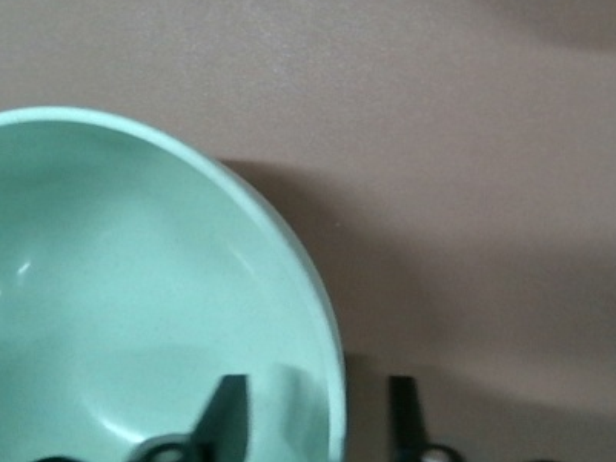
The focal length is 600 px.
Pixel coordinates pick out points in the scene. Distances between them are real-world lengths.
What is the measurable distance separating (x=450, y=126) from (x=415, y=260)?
0.040 metres

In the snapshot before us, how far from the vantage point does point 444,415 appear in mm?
177

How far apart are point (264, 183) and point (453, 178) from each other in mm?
57

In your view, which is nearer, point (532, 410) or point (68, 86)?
point (532, 410)

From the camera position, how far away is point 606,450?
0.166 meters

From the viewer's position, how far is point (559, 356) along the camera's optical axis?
0.545ft

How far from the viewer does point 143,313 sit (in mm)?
194

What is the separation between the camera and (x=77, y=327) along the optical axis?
7.73 inches

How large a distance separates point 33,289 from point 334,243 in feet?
0.304

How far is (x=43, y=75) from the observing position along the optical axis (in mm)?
199

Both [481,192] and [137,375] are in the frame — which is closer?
[481,192]

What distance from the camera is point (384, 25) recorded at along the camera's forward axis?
0.167 m

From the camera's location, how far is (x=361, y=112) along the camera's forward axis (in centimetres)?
17.3

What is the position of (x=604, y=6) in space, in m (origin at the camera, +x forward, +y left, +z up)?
(0.149, -0.080, 0.060)

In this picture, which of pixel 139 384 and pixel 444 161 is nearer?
pixel 444 161

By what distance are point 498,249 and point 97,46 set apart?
140 mm

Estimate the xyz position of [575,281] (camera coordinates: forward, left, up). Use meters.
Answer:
(0.162, -0.075, -0.014)

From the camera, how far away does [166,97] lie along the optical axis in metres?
0.189

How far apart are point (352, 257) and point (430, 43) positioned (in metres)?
0.066

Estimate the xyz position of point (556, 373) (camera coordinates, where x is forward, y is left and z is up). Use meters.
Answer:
(0.167, -0.071, -0.041)

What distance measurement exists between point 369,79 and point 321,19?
2.3 centimetres
